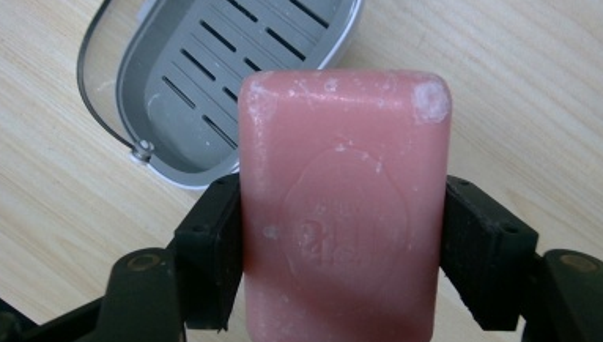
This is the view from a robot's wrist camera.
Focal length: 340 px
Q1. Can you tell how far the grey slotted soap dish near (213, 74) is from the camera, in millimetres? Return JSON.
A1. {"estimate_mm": 163}

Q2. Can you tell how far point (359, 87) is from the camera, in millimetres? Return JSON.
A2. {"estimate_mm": 74}

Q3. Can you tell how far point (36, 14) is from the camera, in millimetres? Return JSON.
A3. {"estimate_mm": 203}

